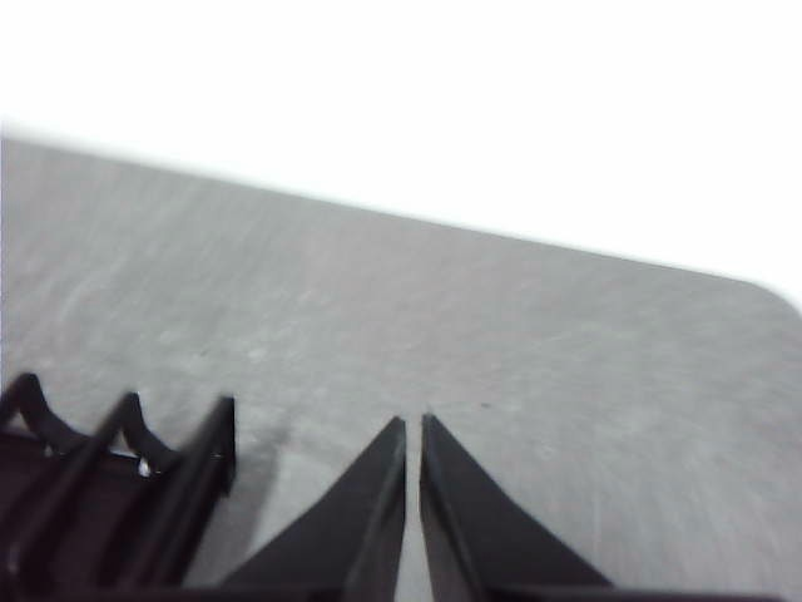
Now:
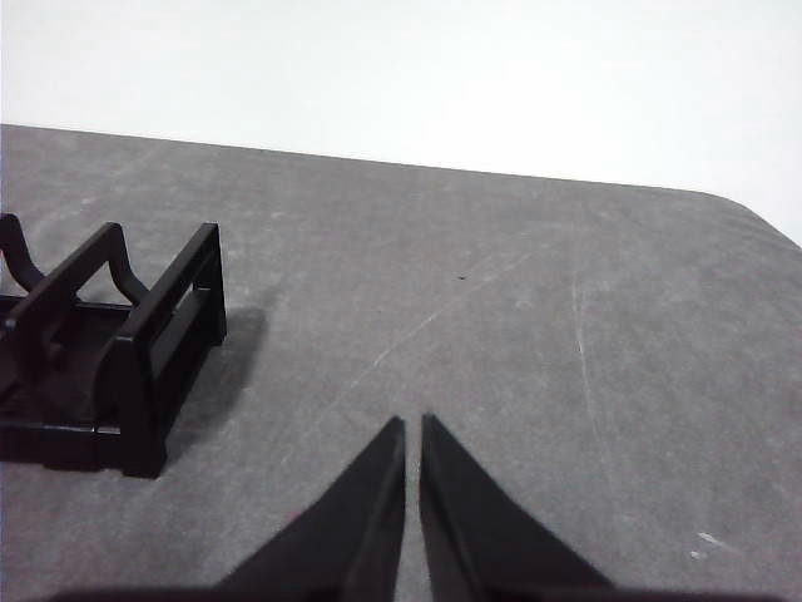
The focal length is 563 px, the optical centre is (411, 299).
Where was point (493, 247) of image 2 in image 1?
[522, 359]
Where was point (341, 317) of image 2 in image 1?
hidden
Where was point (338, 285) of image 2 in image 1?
[357, 410]
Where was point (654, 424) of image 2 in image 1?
out of view
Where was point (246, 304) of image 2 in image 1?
[258, 435]
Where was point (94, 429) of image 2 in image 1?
out of view
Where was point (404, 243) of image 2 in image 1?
[430, 348]
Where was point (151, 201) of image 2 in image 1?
[180, 268]
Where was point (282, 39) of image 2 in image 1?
[331, 91]
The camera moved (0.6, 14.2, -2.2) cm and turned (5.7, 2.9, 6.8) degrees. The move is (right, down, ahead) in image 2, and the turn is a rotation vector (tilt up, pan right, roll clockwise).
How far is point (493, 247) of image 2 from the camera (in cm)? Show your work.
In image 1: (522, 359)
Lens distortion: small
Without the rotation = (522, 359) rotated by (-5.7, -2.9, -6.8) degrees = (504, 403)
Disparity in y = 403 − 247 = 156 px
Pixels from centre = 403 − 299 = 104 px
Depth = (focal length × move down − pixels from centre × move ahead) ÷ disparity = (563 × 14.2 − 104 × (-2.2)) ÷ 156 = (7994.6 − (-228.8)) ÷ 156 = 8223.4 ÷ 156 = 52.7 cm
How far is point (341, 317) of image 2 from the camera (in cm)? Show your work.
In image 1: hidden, so can't triangulate
Depth ≈ 39.7 cm
